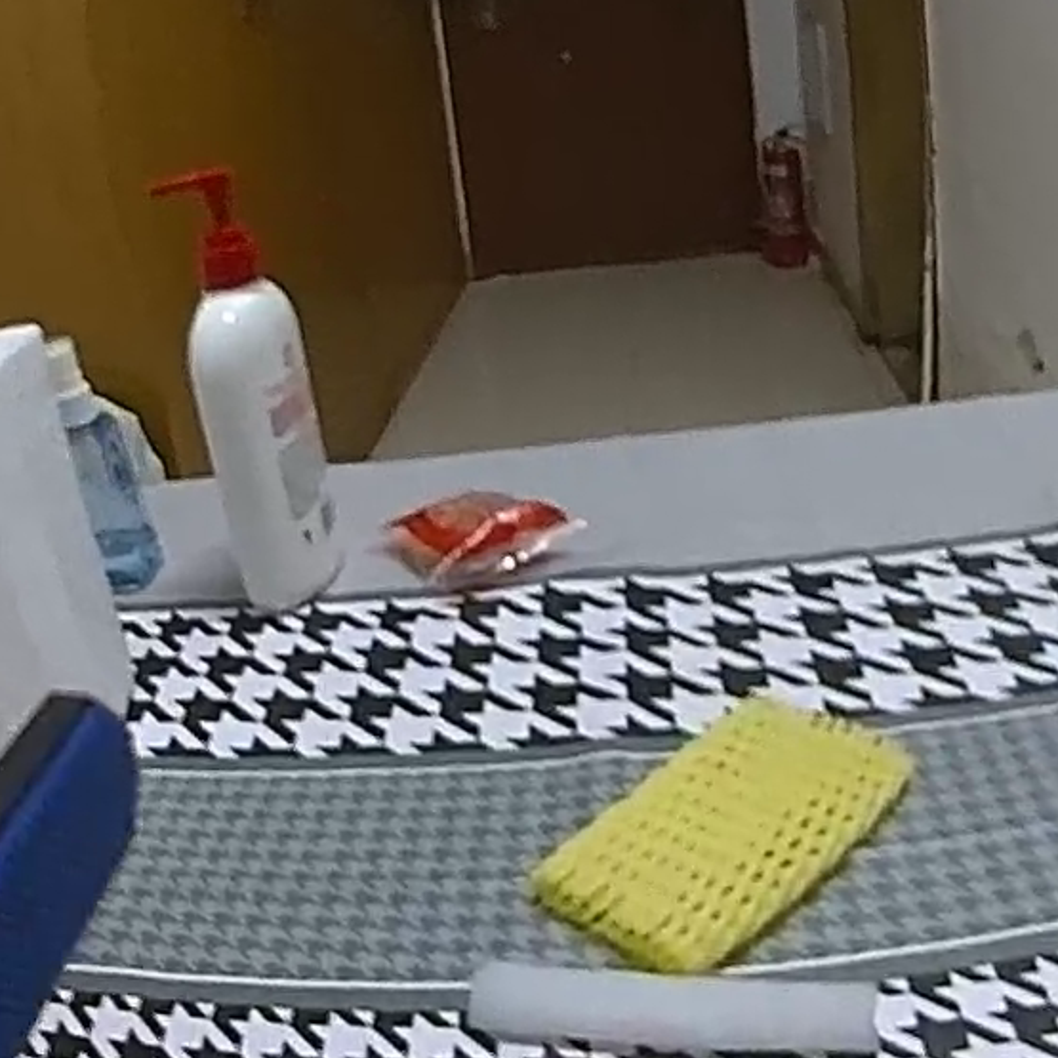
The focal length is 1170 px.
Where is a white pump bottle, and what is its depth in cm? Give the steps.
Position in the image: (260, 420)
Edge pixels: (209, 169), (294, 605)
Size in the image = sqrt((294 - 209)^2 + (605 - 169)^2) = 444 px
Physical size: about 19.8 cm
Depth = focal length * physical size / size in the image = 1170 * 19.8 / 444 = 52.2 cm
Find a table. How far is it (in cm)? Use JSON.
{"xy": [771, 448], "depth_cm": 63.1}
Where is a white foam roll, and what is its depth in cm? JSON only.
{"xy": [675, 1011], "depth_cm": 27.1}
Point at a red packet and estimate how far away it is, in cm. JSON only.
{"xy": [485, 534], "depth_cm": 51.5}
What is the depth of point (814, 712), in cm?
37.9
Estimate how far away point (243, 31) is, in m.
2.017
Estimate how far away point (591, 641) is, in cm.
46.6
